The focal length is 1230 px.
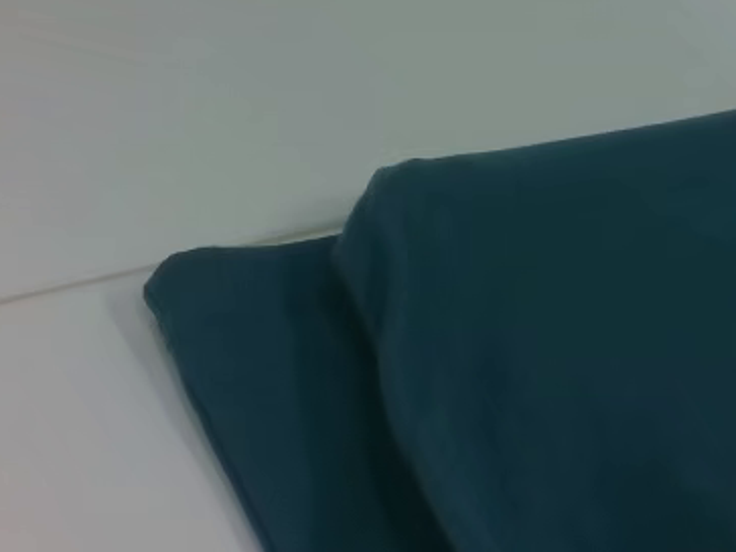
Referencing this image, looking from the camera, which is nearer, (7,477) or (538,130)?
(7,477)

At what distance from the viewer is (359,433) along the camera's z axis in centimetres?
29.0

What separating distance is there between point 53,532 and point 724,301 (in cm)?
17.9

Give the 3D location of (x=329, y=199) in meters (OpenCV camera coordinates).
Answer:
(-0.011, -0.022, 0.357)

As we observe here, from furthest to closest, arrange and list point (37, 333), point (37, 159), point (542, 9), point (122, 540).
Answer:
point (542, 9), point (37, 159), point (37, 333), point (122, 540)

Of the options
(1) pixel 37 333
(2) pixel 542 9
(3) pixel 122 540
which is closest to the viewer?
(3) pixel 122 540

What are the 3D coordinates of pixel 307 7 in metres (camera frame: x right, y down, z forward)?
(-0.022, -0.097, 0.440)

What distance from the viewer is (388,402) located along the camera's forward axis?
29.7 centimetres

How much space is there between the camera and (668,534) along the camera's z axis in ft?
0.89

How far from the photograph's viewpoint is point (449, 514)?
27.4cm

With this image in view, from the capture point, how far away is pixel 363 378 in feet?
0.99

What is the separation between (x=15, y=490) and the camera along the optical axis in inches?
10.97

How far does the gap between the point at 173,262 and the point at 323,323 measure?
0.04m

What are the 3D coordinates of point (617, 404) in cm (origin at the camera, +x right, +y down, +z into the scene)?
(6.0, 3.1, 30.0)

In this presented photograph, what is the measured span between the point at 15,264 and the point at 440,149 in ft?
0.43

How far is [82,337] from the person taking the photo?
31.4cm

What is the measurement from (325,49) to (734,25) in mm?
149

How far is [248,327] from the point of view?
313 mm

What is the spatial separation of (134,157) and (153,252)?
0.04m

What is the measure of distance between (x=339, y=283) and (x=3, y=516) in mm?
102

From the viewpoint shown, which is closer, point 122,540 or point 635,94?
point 122,540

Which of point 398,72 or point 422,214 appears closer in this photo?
point 422,214

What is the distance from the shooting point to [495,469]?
283 mm
